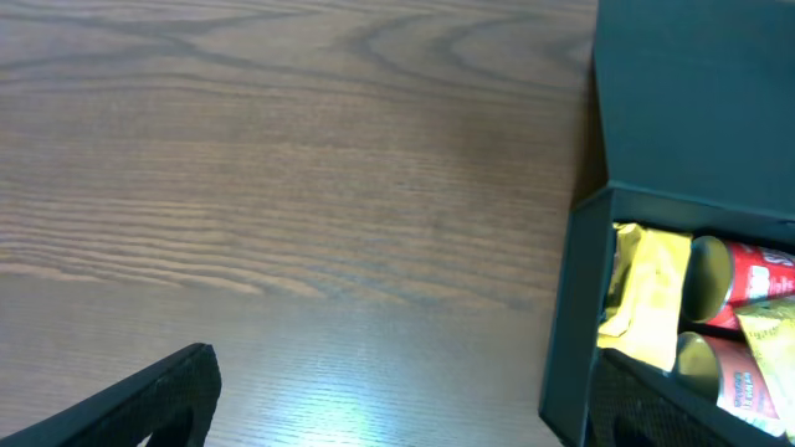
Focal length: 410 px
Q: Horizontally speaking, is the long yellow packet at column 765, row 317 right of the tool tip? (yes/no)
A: yes
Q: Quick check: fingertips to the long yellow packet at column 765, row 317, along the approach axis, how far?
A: 146 mm
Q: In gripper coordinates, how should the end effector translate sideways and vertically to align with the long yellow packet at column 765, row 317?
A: right: 249 mm / down: 104 mm
